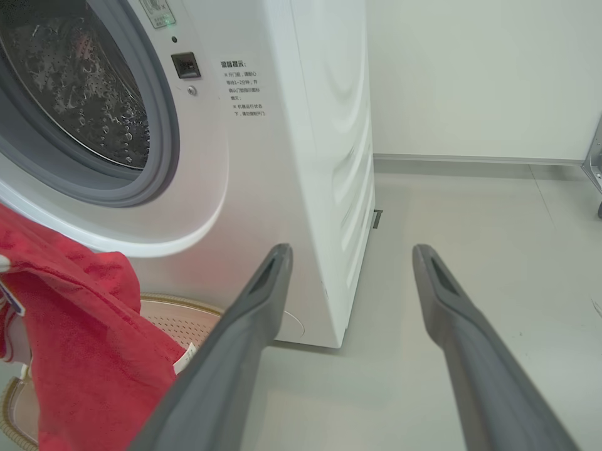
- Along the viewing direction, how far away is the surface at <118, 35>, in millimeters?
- 308 millimeters
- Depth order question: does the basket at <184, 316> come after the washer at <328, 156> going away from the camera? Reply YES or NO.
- YES
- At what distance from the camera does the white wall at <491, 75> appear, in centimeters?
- 74.9 centimeters
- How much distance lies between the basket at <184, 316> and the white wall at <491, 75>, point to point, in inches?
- 35.3 inches
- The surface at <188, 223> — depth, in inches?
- 17.5 inches
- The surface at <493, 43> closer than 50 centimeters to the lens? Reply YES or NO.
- NO
